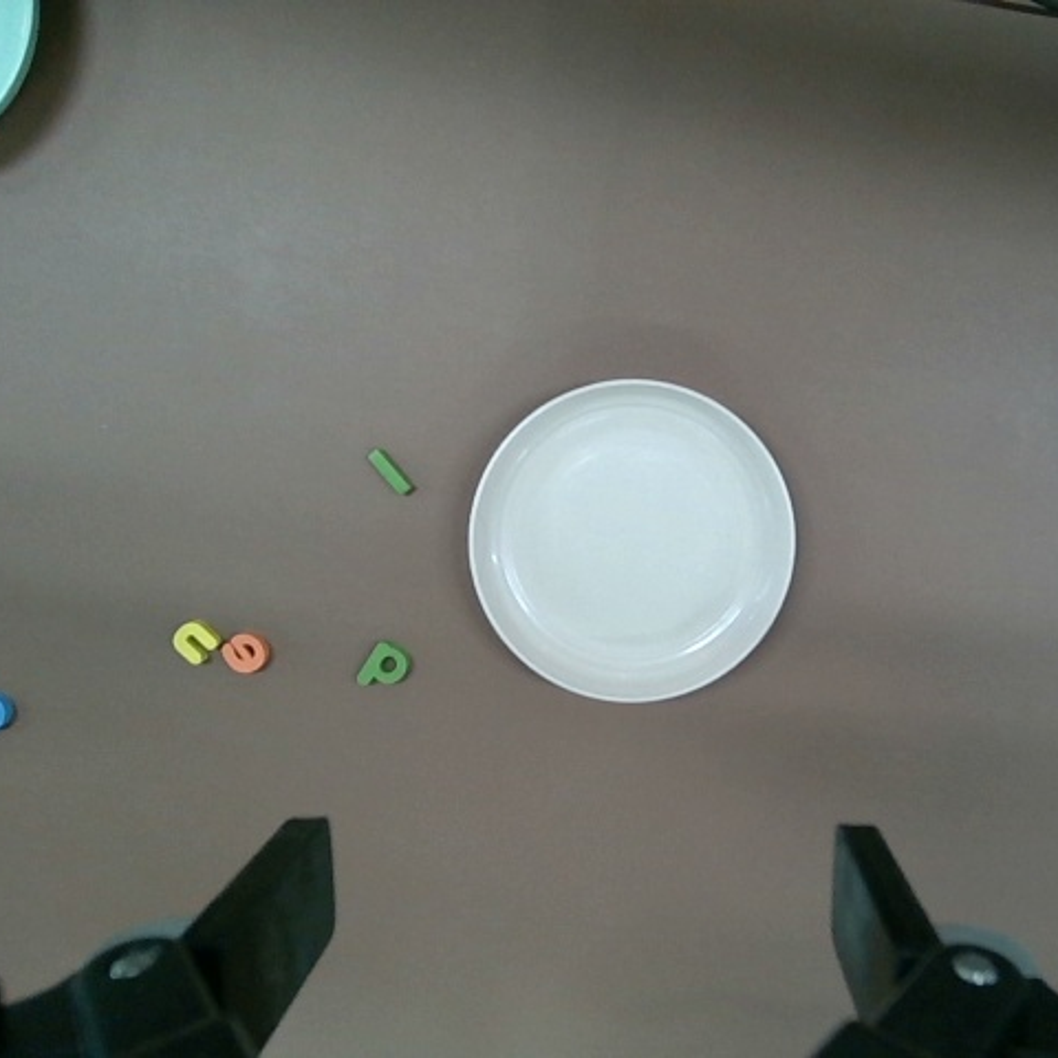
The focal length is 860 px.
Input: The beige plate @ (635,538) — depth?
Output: 53.9cm.
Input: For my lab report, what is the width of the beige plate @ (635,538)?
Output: 19.8cm.
